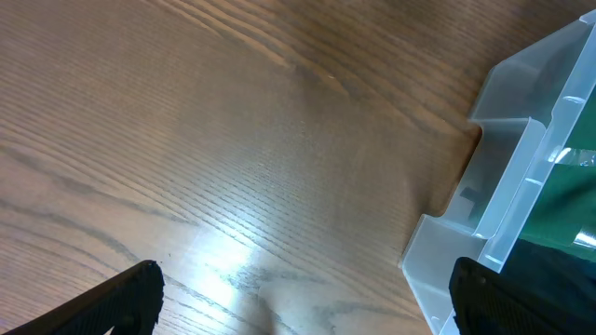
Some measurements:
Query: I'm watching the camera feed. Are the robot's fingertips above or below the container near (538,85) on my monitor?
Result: Below
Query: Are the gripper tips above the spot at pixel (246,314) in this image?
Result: Yes
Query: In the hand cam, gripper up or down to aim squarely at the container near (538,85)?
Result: Up
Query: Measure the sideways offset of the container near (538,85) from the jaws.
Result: Right by 7.5 in
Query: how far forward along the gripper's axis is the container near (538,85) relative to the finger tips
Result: 6.7 in
